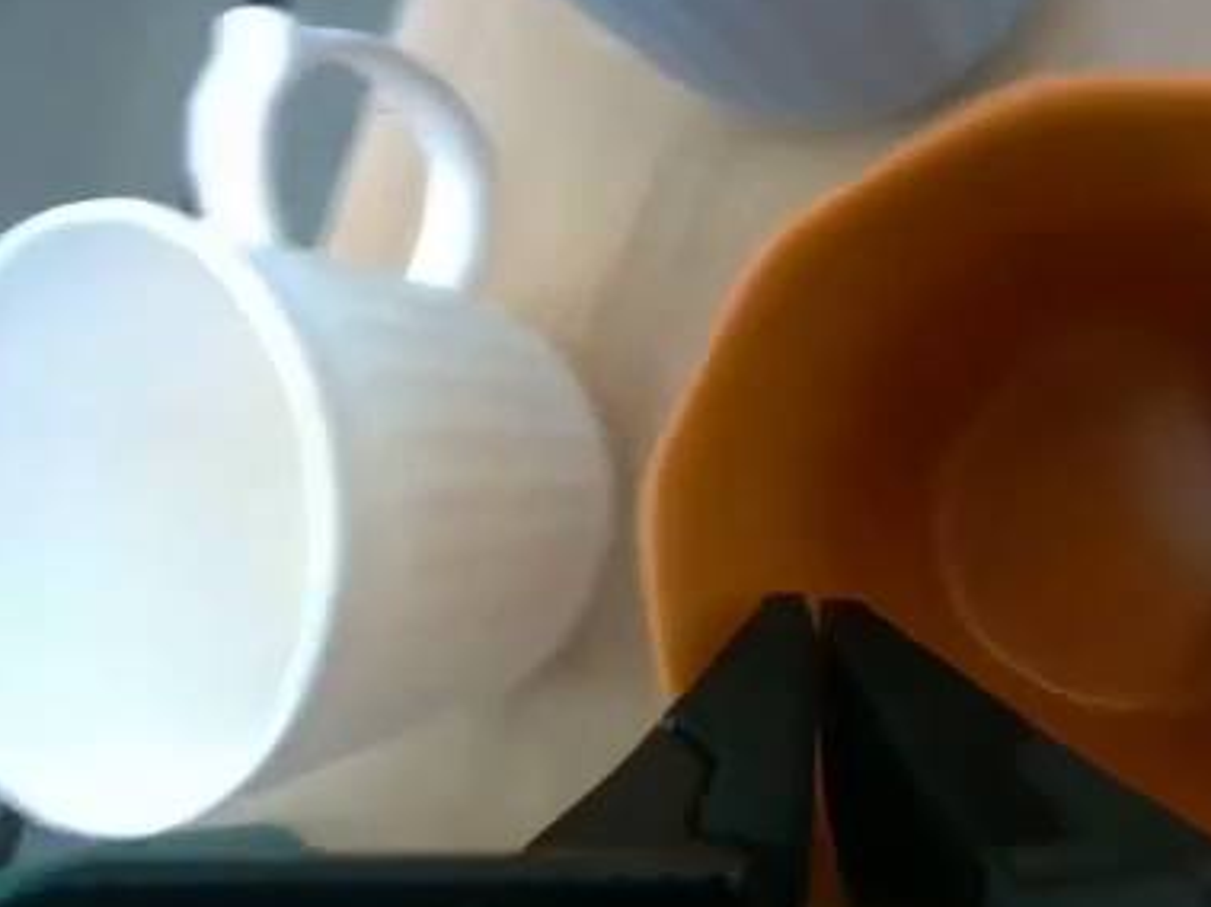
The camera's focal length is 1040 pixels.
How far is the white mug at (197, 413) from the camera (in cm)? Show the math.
Physical size ≈ 8.0 cm
Opposite edges: (107, 201), (342, 753)
Size in the image = √((342 - 107)² + (753 - 201)²) = 600 px
Distance from the camera = focal length · physical size / size in the image = 1040 · 8.0 / 600 = 13.9 cm
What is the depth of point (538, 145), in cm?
21.8
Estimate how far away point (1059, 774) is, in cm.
6.7
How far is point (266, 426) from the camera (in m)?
0.129
